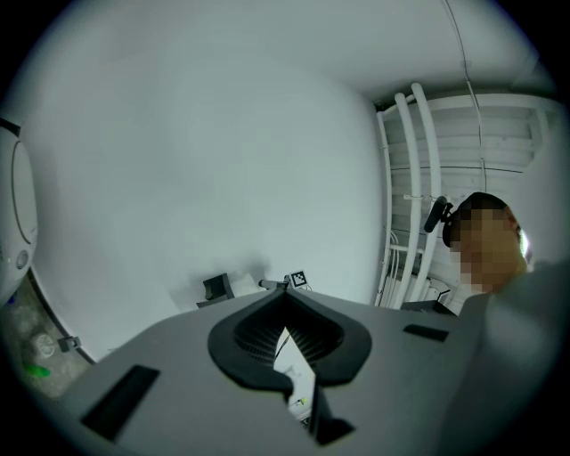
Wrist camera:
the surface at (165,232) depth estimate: 395 mm
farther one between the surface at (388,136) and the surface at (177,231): the surface at (388,136)
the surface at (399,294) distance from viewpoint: 1213 mm
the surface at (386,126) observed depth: 1186 mm
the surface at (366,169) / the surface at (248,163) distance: 980 mm
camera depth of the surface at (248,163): 523 mm
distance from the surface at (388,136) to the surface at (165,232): 2216 mm
